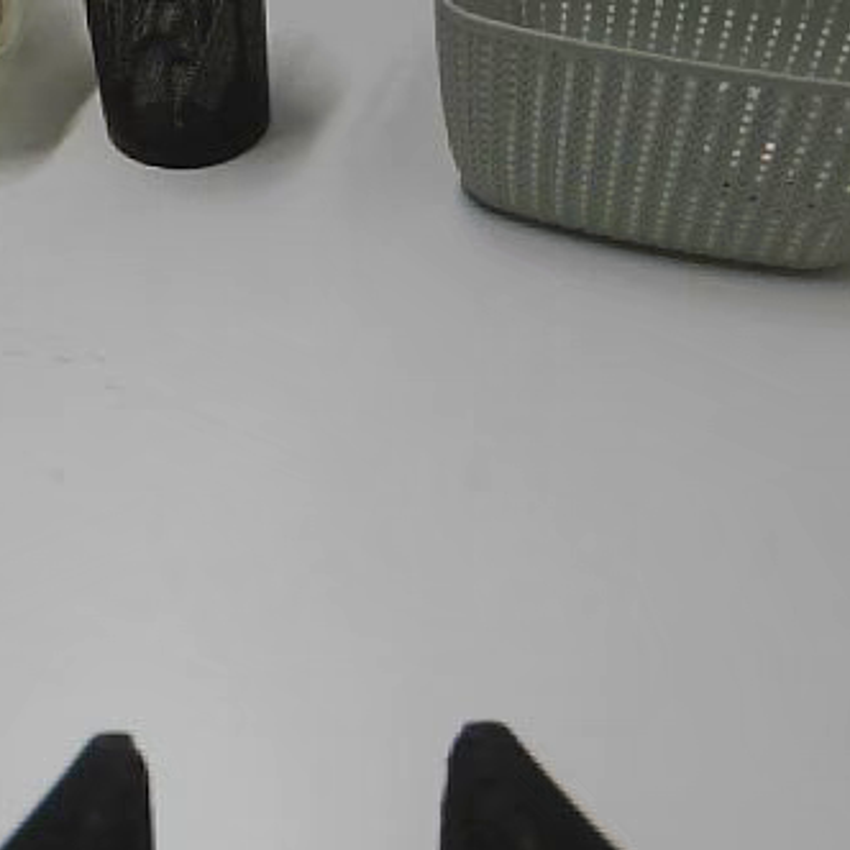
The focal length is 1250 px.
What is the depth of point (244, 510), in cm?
43.7
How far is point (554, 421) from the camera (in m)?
0.458
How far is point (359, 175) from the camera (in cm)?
55.1
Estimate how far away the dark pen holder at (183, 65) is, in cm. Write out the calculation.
Actual size ≈ 7.2 cm
Edges: (101, 84), (267, 84)
Size in pixels = 267 - 101 = 166 px
Depth = focal length × actual size / size in pixels = 1250 × 7.2 / 166 = 54.2 cm
